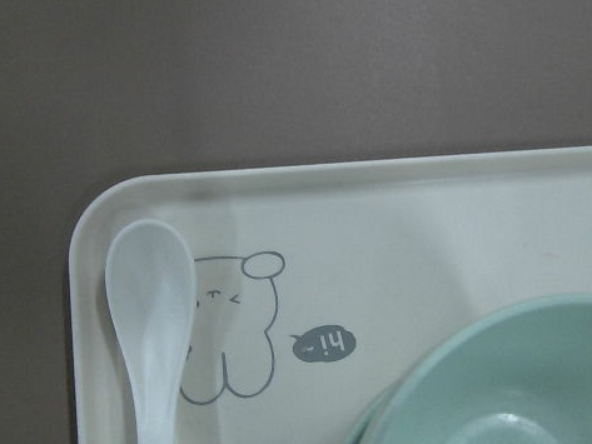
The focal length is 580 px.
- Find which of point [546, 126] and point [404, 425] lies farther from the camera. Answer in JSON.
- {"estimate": "point [546, 126]"}
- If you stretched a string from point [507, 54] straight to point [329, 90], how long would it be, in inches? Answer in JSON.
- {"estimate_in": 3.7}
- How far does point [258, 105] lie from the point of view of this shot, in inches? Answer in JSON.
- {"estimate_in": 10.6}
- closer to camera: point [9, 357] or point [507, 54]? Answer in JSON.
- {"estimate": "point [9, 357]"}
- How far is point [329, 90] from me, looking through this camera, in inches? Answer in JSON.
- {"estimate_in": 10.8}
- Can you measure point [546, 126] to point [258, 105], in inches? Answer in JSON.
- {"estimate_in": 5.6}
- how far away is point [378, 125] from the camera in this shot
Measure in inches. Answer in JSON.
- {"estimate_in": 10.9}
